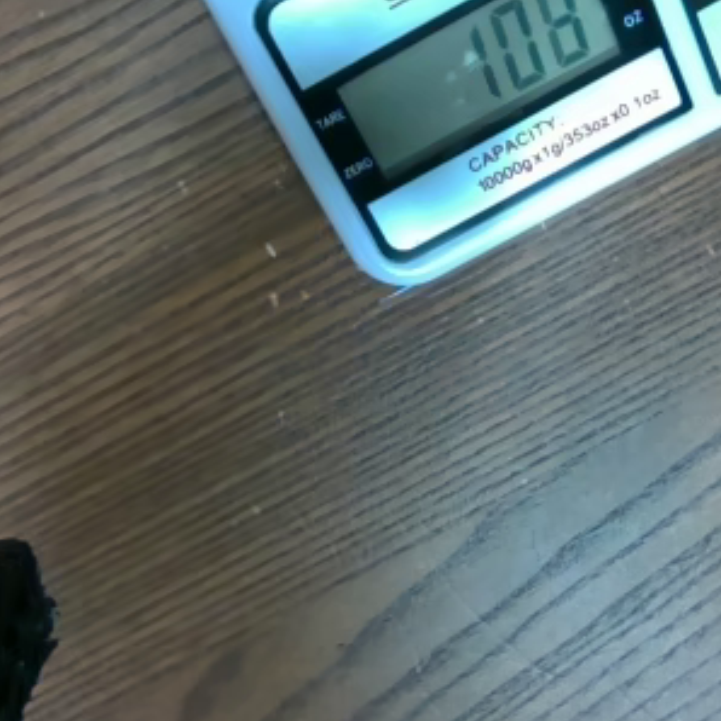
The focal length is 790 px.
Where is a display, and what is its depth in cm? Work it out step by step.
Position in the image: (482, 66)
Endpoints: (363, 136), (601, 1)
Span in the image = sqrt((601 - 363)**2 + (136 - 1)**2) = 274 px
Physical span ~ 5.1 cm
Distance = focal length * physical span / span in the image = 790 * 5.1 / 274 = 14.7 cm
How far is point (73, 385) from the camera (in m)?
0.175
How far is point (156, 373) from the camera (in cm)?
17.5
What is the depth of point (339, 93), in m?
0.146
